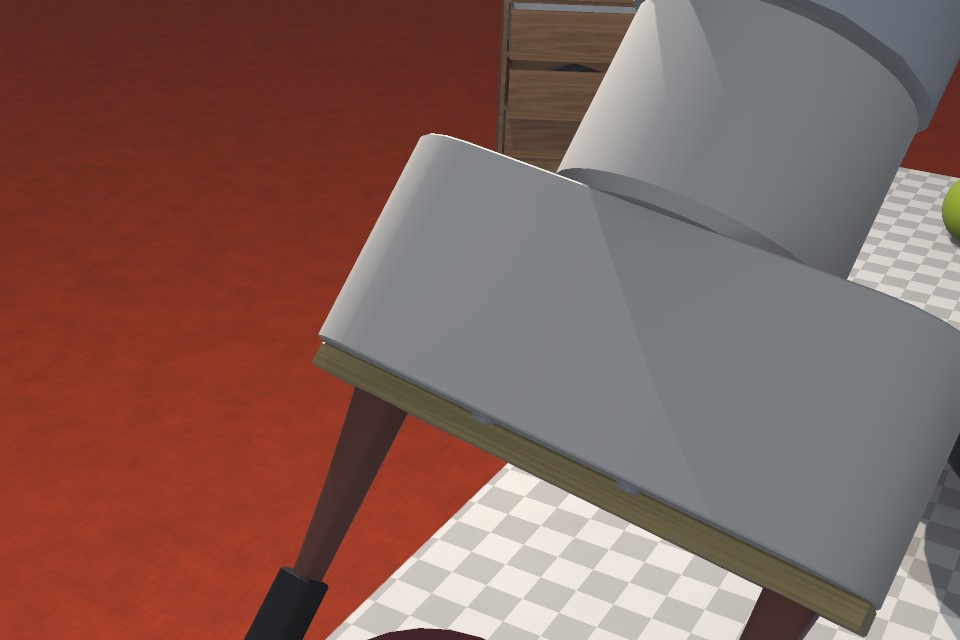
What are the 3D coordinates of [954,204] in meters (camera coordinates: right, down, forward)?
(0.401, -0.098, 1.039)

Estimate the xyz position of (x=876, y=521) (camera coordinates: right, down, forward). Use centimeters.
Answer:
(7.2, 3.6, 22.2)

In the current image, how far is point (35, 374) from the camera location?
7.158 ft

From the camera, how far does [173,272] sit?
2604mm

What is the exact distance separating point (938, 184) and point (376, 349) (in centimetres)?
107.0

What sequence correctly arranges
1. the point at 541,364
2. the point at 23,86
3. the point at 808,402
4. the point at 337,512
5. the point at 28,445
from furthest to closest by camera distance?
the point at 23,86, the point at 28,445, the point at 337,512, the point at 541,364, the point at 808,402

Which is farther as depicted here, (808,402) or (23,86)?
(23,86)

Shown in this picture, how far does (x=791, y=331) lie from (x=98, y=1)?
205.39 inches

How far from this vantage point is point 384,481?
191.6 cm

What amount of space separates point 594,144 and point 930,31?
0.235ft

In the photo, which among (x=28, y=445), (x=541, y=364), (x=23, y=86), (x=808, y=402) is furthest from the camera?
(x=23, y=86)

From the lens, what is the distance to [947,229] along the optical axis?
105.8 cm

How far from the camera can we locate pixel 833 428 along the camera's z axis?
0.730 feet

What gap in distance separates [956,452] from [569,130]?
7.600ft

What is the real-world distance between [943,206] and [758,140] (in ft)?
2.91

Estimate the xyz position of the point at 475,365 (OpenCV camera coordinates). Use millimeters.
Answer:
(-1, 9, 250)

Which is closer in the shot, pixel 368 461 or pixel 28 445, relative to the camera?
pixel 368 461

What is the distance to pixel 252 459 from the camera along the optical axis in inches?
77.12

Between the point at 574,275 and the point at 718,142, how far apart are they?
0.126 feet

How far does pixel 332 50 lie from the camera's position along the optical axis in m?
4.42

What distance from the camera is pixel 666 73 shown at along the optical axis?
0.25 m

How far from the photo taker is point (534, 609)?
600 millimetres
